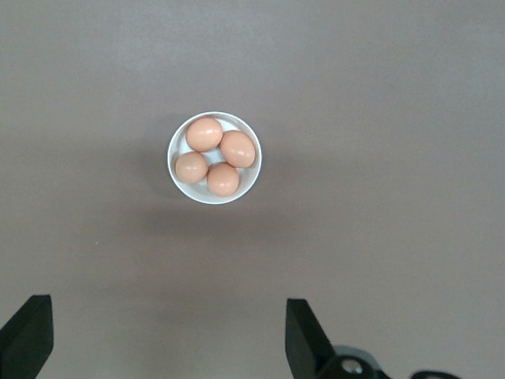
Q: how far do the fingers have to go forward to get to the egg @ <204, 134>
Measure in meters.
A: 0.343 m
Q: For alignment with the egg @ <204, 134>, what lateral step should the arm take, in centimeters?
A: 2.0 cm right
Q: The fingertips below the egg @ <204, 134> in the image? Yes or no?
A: Yes
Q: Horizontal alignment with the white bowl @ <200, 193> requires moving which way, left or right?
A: Right
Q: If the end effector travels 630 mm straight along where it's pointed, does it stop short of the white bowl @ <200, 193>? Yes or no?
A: No
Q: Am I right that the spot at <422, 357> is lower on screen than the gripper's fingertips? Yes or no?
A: Yes
